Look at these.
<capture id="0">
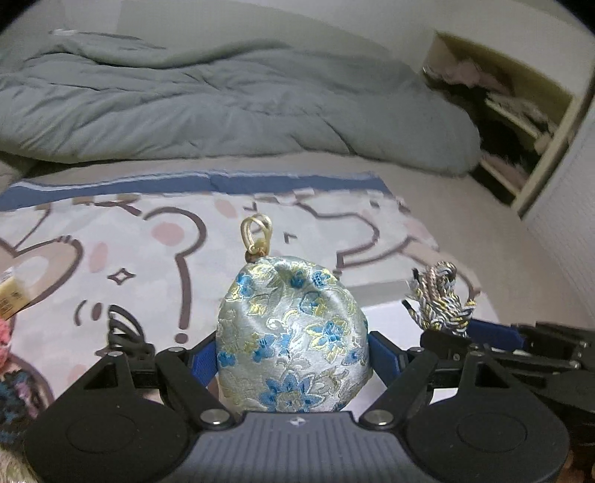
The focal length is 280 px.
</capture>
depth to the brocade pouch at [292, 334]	0.120 m
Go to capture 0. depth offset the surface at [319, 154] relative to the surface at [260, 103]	0.101 m
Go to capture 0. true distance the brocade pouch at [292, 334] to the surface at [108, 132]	0.581 m
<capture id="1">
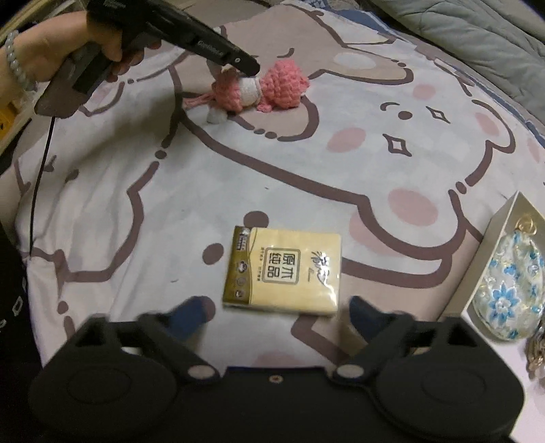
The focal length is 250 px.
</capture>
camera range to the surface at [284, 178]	0.221 m
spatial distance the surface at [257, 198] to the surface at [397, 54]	0.357 m
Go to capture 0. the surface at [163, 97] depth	0.499 m
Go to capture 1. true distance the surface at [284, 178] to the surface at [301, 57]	0.254 m
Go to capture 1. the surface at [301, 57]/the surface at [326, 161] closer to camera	The surface at [326, 161]
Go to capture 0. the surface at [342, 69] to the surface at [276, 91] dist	0.379 m
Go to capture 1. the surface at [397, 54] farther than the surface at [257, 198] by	0.090 m
